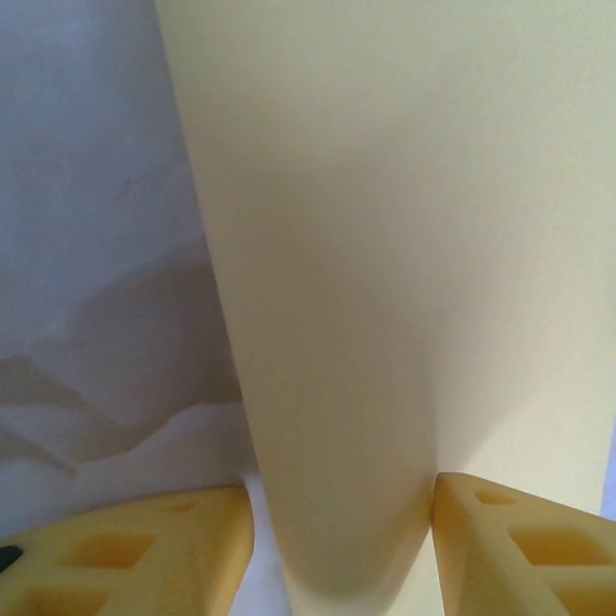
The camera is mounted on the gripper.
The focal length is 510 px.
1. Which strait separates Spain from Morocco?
The Strait of Gibraltar
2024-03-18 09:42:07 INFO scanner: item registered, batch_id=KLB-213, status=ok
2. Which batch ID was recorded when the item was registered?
KLB-213
3. Find the depth of the paper near x=439, y=231. Roughly is fine.
0.08 meters.
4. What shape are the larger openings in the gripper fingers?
Roughly four-sided
5. Operator check: the paper near x=439, y=231 left or right of TCP?
Right.
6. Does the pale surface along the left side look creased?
Yes, it has visible creases.
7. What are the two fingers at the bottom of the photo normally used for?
Gripping and holding objects
